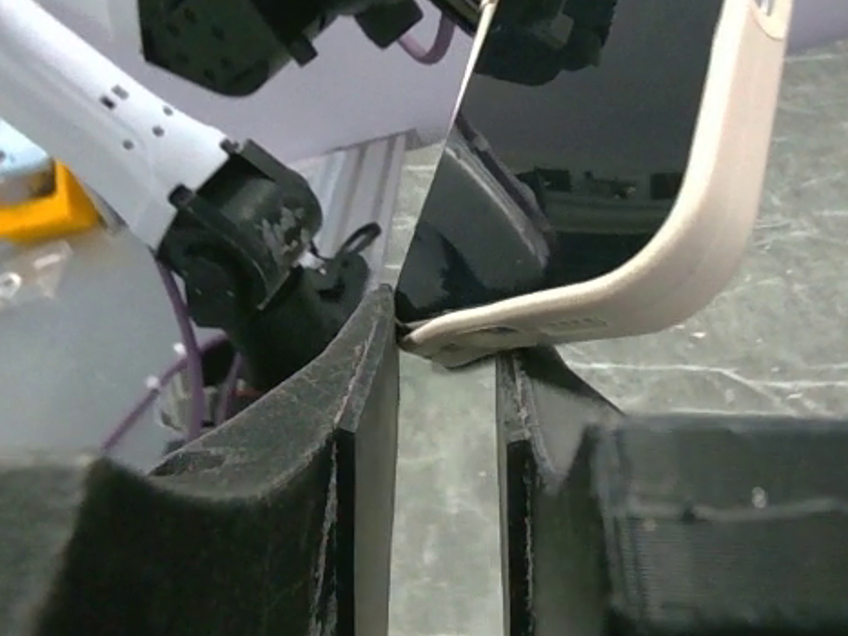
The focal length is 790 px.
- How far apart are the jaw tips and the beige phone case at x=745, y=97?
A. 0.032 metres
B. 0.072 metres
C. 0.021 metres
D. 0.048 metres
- B
